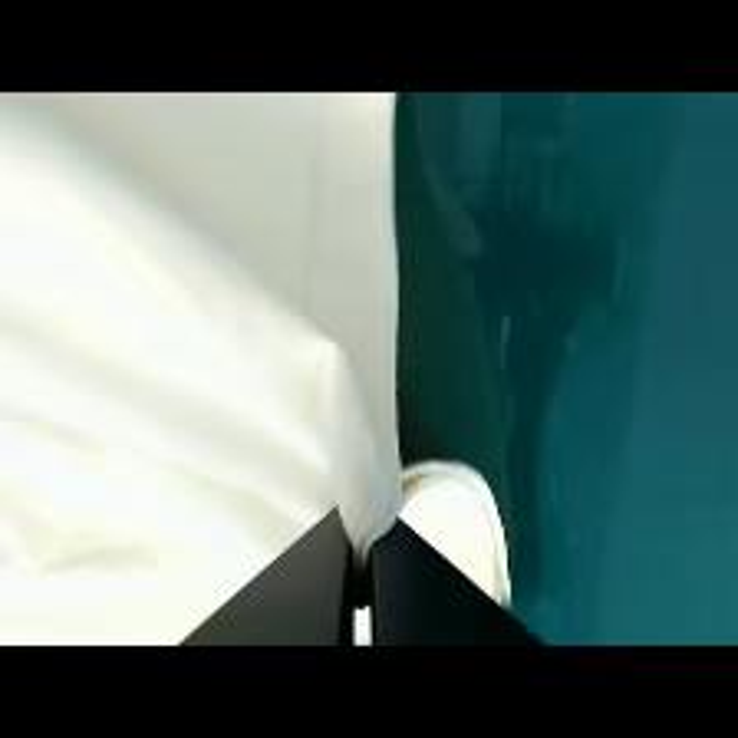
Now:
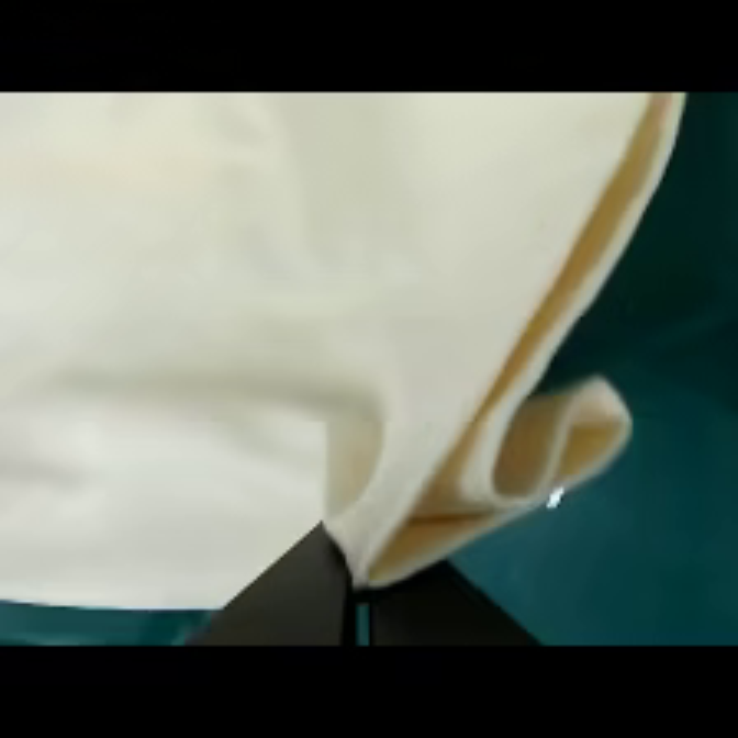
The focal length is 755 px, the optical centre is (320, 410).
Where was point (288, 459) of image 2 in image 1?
[228, 555]
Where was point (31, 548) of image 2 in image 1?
out of view
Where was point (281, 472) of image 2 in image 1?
[221, 565]
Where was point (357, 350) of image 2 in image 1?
[298, 477]
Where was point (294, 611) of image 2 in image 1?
on the gripper
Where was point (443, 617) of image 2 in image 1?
on the gripper
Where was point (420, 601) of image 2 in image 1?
on the gripper
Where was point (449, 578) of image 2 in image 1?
on the gripper
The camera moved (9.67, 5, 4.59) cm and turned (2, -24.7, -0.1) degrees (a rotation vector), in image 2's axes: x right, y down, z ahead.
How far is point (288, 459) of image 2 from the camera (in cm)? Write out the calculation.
Match in image 1: (228, 555)
Lens distortion: small
Without the rotation = (228, 555) rotated by (-2, 24.7, 0.1) degrees = (562, 590)
Parallax in x = 562 - 288 = 274 px
Pixels from centre = 562 - 320 = 242 px
Depth = (focal length * move right - pixels from centre * move ahead) / parallax = (755 * 9.67 - 242 * 4.59) / 274 = (7300.85 - 1110.78) / 274 = 6190.07 / 274 = 22.6 cm
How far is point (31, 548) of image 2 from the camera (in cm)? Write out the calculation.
Match in image 1: out of view, so can't triangulate
Estimated depth: about 27.0 cm
